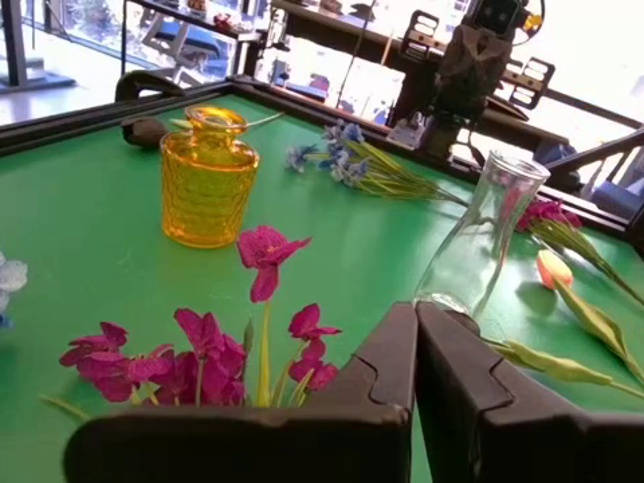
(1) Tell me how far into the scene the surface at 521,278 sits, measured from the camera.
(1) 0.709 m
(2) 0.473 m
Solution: (2)
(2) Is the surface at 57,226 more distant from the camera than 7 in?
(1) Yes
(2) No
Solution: (1)
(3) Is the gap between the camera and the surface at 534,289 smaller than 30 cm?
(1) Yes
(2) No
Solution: (2)
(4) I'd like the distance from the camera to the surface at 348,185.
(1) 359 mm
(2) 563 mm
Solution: (2)
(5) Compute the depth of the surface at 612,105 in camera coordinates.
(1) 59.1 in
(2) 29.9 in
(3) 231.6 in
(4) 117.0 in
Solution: (4)
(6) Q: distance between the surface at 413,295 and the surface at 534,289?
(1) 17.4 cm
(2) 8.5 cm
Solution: (1)
